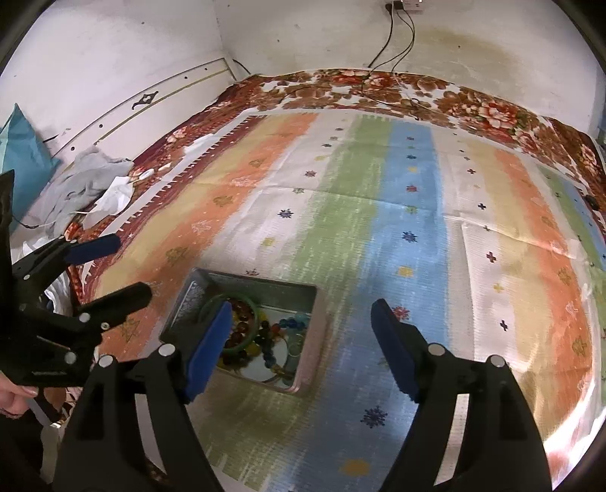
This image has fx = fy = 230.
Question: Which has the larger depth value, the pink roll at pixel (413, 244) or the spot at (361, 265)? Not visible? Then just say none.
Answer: none

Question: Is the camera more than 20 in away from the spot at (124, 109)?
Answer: yes

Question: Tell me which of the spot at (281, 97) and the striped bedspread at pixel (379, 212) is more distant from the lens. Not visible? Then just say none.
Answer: the spot at (281, 97)

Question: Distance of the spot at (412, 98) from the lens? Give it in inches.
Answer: 27.6 in

